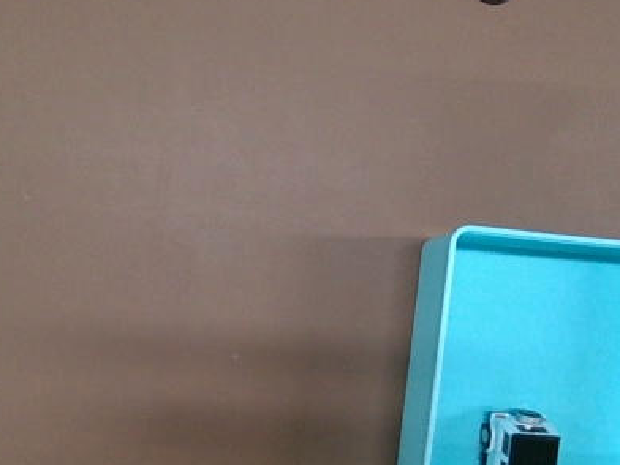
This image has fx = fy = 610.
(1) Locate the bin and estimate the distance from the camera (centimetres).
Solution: (435, 377), 47.3 cm
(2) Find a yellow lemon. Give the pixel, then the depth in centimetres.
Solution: I don't see a yellow lemon.
